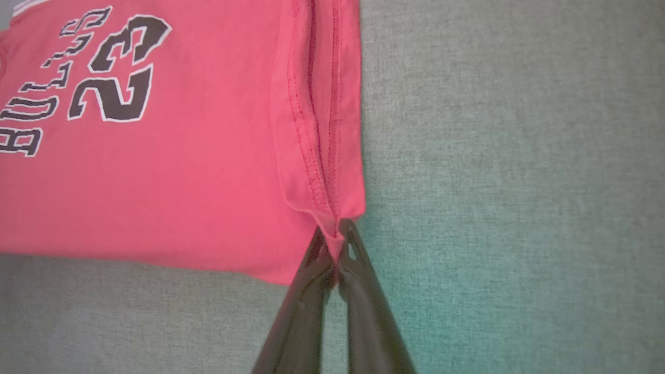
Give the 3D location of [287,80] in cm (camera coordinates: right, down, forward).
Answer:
(-2.5, -7.0, 14.1)

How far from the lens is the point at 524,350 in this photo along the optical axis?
0.114m

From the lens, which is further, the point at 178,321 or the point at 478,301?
the point at 178,321

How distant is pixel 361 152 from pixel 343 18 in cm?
8.2

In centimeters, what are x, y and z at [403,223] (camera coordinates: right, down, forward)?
(3.6, 0.8, 13.0)

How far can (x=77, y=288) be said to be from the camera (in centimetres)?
18.0

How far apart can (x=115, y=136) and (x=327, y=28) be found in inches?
6.12

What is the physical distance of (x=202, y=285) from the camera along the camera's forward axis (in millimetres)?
154

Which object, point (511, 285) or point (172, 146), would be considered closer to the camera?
point (511, 285)

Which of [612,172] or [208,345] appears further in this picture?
[208,345]

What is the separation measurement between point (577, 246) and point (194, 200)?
0.646 feet

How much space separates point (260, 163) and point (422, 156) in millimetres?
88

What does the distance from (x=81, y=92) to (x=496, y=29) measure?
0.283 meters

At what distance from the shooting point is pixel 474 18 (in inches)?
5.43

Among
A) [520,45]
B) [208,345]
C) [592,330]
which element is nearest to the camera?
[592,330]

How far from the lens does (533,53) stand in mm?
128

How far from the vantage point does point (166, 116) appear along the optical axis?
0.163 m

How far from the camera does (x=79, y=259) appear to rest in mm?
180

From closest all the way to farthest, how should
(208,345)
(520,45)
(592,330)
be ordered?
(592,330) → (520,45) → (208,345)

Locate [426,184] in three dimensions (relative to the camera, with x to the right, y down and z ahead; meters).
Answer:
(0.048, -0.012, 0.129)

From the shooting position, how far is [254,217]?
140 millimetres

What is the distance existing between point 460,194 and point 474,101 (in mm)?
49

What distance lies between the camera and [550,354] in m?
0.111
